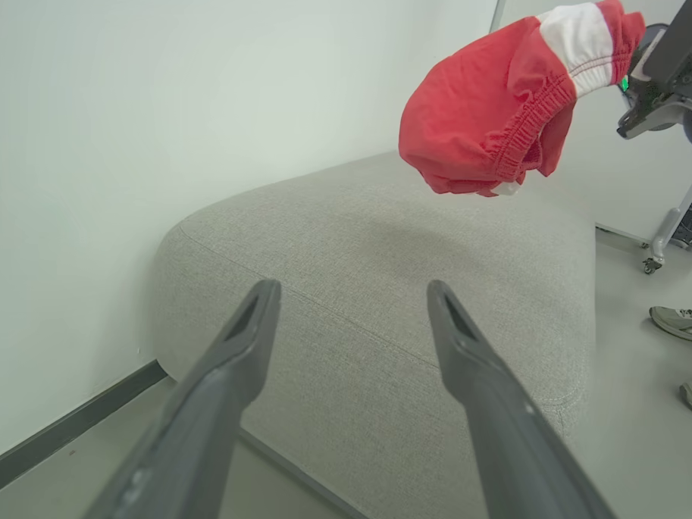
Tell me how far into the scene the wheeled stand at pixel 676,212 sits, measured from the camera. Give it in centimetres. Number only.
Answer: 142.1
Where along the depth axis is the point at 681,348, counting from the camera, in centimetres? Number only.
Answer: 98.5
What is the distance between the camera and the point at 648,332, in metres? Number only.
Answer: 1.033
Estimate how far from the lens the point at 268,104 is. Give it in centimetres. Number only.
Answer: 62.5
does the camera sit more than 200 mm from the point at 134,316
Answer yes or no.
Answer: yes
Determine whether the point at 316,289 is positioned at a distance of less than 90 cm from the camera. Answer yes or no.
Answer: yes
